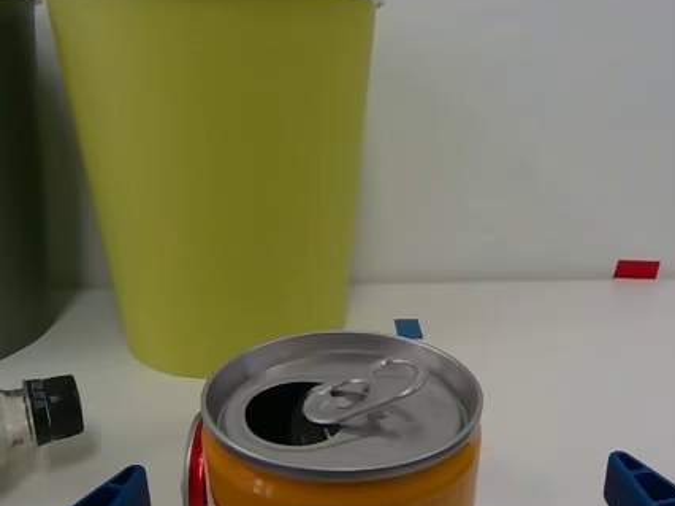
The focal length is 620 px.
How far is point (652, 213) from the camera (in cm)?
58.7
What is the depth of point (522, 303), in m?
0.53
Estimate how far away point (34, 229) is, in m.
0.43
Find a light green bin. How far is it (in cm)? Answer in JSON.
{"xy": [214, 170], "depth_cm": 34.2}
